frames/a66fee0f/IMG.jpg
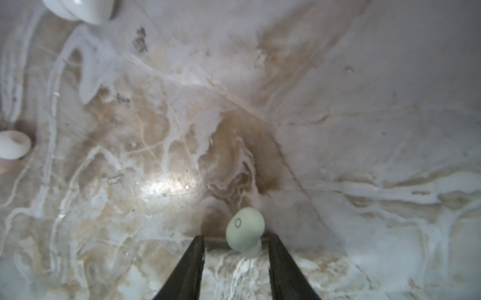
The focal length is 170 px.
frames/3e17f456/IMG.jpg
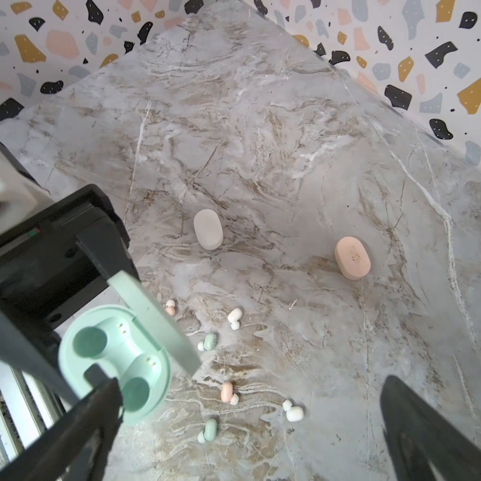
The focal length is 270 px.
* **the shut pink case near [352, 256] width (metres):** 0.046
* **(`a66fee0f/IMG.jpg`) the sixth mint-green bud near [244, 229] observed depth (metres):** 0.088
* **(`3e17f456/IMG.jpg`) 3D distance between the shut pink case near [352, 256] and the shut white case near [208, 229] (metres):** 0.217
